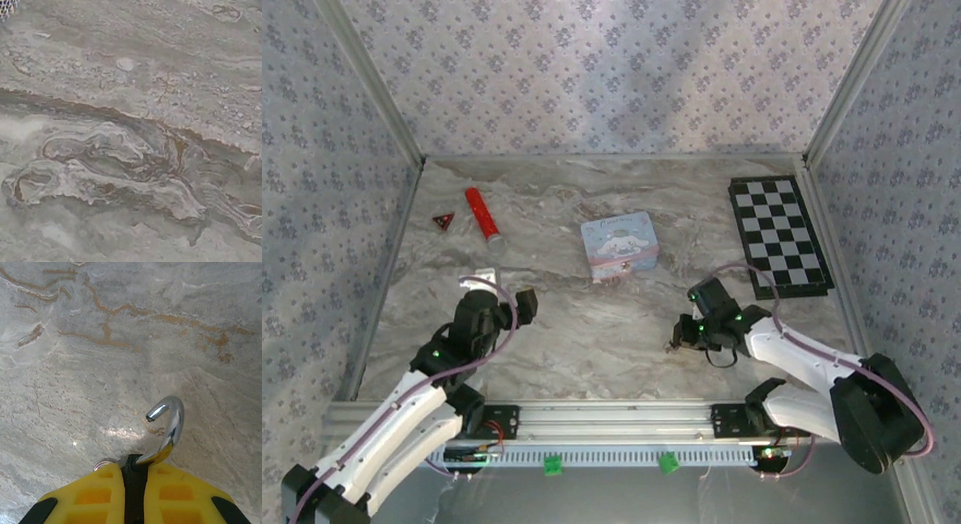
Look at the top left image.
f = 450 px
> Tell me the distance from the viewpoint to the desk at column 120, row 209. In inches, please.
9.1 in.
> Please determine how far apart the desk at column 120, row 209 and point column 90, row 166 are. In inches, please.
1.1 in.
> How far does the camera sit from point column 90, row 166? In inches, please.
9.4 in.
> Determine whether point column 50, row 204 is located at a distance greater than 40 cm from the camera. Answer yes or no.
No.
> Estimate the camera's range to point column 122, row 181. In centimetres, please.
23.9 cm.
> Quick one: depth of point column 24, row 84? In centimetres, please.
25.8 cm.
